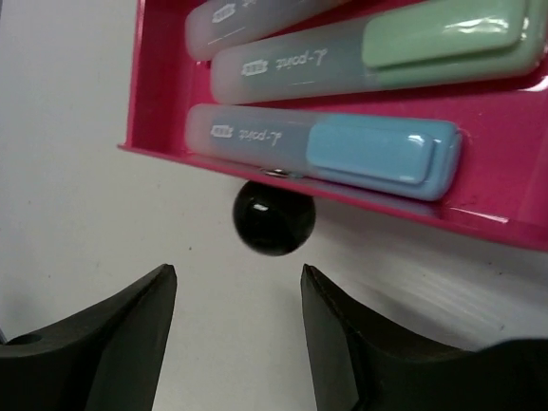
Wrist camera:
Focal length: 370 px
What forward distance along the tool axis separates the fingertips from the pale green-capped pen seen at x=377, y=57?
It's 2.9 centimeters.
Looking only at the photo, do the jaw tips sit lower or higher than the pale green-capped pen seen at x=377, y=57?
The jaw tips are lower in the photo.
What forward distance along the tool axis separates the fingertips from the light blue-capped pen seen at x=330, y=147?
It's 1.4 centimeters.
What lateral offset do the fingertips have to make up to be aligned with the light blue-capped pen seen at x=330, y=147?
Approximately 3.0 centimeters right.
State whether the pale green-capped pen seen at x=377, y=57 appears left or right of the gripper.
Right.
